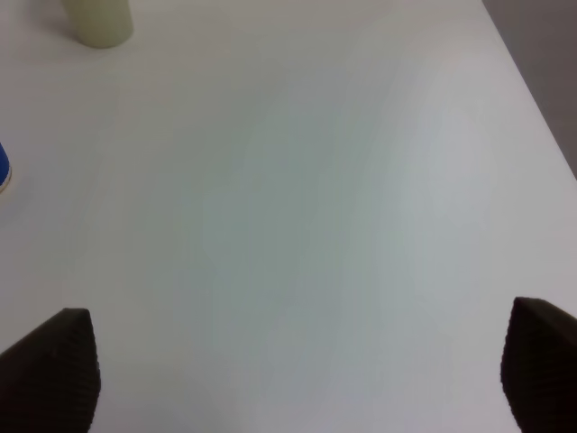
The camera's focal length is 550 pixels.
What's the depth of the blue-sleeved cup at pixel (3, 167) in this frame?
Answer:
39.4 centimeters
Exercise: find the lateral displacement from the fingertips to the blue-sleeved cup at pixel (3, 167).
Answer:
19.8 centimeters to the left
